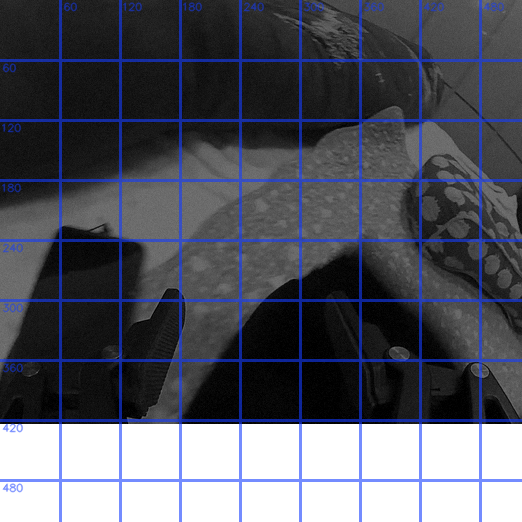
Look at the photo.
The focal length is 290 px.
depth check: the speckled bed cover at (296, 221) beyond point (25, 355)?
Yes.
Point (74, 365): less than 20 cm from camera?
Yes.
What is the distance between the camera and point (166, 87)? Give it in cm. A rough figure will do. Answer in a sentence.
The camera is 21 cm from point (166, 87).
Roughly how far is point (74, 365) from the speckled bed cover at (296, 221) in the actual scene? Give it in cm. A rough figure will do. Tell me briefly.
~24 cm
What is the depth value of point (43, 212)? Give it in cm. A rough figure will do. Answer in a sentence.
Point (43, 212) sits about 19 cm away.
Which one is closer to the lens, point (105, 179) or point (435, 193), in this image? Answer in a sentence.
That's point (105, 179).
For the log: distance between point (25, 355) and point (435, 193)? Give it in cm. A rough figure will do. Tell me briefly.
approx 50 cm
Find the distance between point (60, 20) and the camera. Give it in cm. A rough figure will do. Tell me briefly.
Looks like 13 cm.
